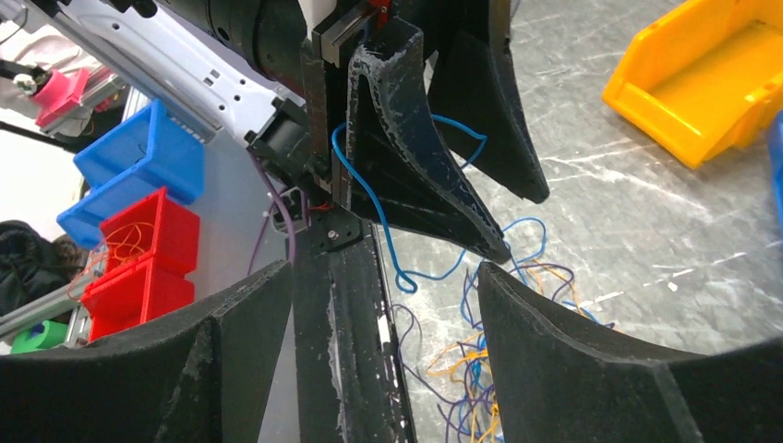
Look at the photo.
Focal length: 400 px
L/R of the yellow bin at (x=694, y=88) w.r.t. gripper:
right
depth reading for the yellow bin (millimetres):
405
